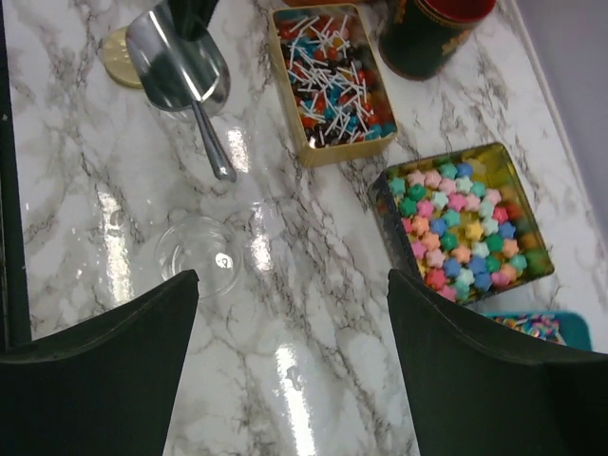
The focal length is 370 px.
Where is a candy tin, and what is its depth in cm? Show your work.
Location: (336, 106)
Endpoints: (279, 96), (376, 66)
Size in the image = √((376 - 279)² + (96 - 66)²) = 102 px
True size ≈ 13.3 cm
Depth = focal length × true size / size in the image = 370 × 13.3 / 102 = 48.2 cm
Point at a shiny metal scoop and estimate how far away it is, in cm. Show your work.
Location: (184, 75)
Endpoints: (164, 110), (228, 74)
Size in the image = √((228 - 164)² + (110 - 74)²) = 73 px
True size ≈ 4.9 cm
Depth = focal length × true size / size in the image = 370 × 4.9 / 73 = 24.8 cm
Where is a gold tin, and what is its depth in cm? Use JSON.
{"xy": [313, 157], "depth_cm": 43.4}
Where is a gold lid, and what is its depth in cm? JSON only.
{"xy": [115, 56], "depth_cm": 43.9}
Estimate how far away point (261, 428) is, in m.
0.385
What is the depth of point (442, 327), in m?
0.089
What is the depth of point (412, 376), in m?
0.114
